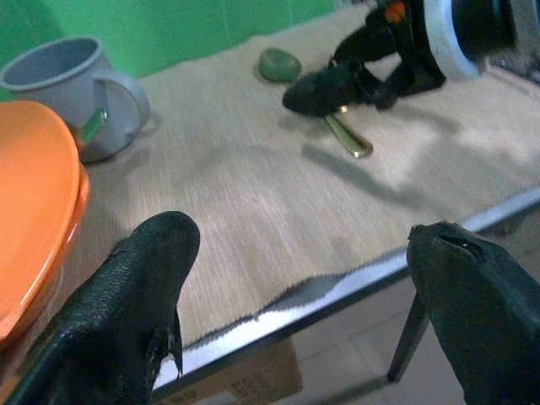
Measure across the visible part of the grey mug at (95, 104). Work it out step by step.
True size ~ 10.2 cm
Edges: (33, 49), (132, 138)
Size in pixels = sqrt((132 - 33)**2 + (138 - 49)**2) = 133 px
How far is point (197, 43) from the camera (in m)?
0.375
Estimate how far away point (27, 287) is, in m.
0.131
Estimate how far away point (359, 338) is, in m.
0.786
